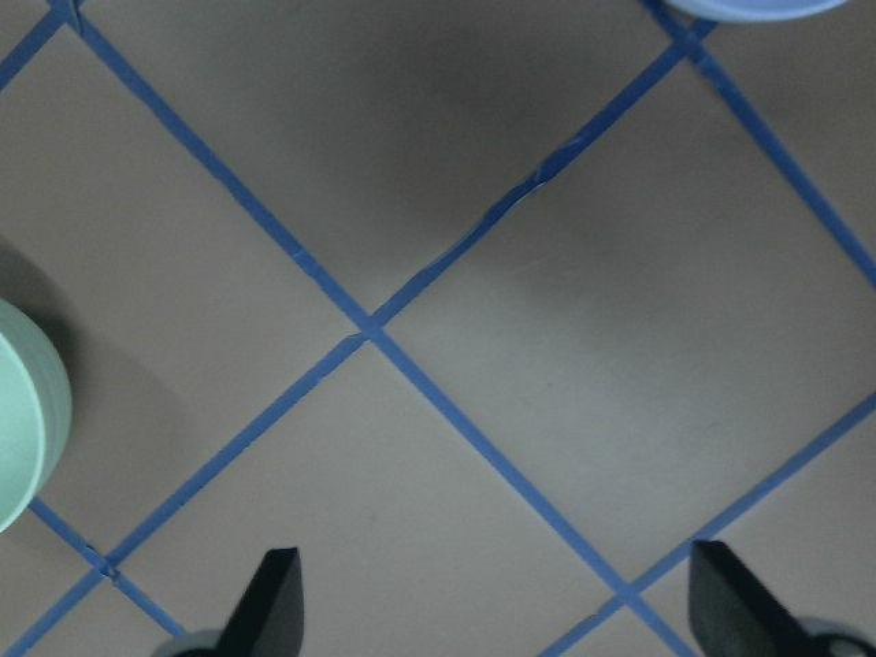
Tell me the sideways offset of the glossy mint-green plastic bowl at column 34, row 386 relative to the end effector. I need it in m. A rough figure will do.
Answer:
Approximately 0.21 m to the left.
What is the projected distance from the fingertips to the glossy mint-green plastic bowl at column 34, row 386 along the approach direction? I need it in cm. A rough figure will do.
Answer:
14 cm forward.
